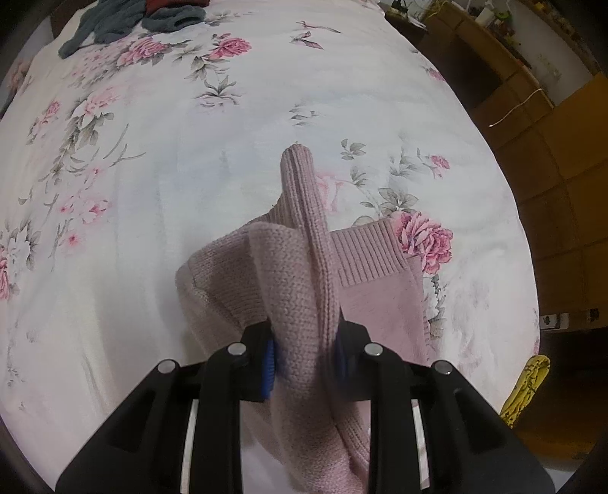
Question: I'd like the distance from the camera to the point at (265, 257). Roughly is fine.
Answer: About 4 inches.

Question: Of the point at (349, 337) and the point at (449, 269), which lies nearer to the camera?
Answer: The point at (349, 337).

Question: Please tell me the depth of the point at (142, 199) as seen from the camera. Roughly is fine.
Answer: About 11 inches.

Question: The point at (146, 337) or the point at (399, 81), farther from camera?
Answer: The point at (399, 81).

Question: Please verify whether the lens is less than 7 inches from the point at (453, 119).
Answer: No.

